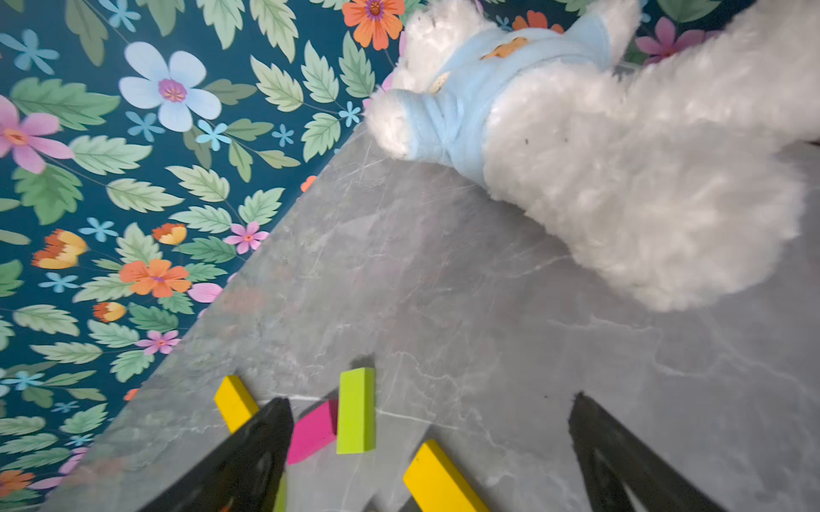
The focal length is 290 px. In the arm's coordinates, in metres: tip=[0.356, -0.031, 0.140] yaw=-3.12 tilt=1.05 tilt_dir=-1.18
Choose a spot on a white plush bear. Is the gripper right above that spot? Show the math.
White plush bear: at (639, 162)
Where the gripper would land: (524, 414)
Offset right in the image ≈ 0.084 m
Offset up in the image ≈ 0.080 m
Image right, in the arm's axes = (cos(yaw), sin(yaw)) = (cos(-3.12), sin(-3.12)) = (-1.000, -0.022)
Image up, in the arm's axes = (-sin(yaw), cos(yaw)) = (0.022, -1.000)
Move = offset right * image right + offset up * image up = 0.084 * (-1.000, -0.022) + 0.080 * (0.022, -1.000) = (-0.082, -0.082) m
Target = tip + move = (0.356, -0.031) + (-0.082, -0.082) = (0.274, -0.113) m
Distance to move = sqrt((-0.082)^2 + (-0.082)^2) = 0.116 m
Lined up (within 0.02 m)? 0.116 >= 0.02, so no
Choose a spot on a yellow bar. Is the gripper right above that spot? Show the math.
Yellow bar: at (437, 484)
Where the gripper would land: (524, 414)
Offset right in the image ≈ -0.060 m
Offset up in the image ≈ -0.040 m
Image right, in the arm's axes = (cos(yaw), sin(yaw)) = (cos(-3.12), sin(-3.12)) = (-1.000, -0.022)
Image up, in the arm's axes = (-sin(yaw), cos(yaw)) = (0.022, -1.000)
Move = offset right * image right + offset up * image up = -0.060 * (-1.000, -0.022) + (-0.040) * (0.022, -1.000) = (0.059, 0.041) m
Target = tip + move = (0.356, -0.031) + (0.059, 0.041) = (0.415, 0.010) m
Distance to move = sqrt(0.059^2 + 0.041^2) = 0.072 m
Lined up (within 0.02 m)? 0.072 >= 0.02, so no
